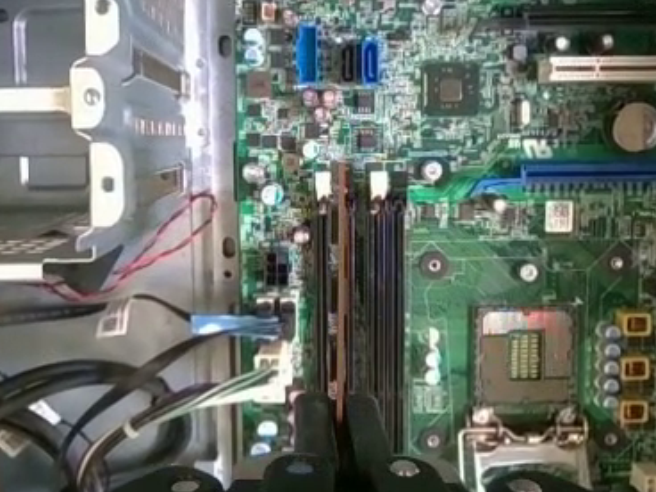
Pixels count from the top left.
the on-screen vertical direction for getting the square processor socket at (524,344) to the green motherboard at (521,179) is up
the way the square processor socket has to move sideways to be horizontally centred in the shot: left.
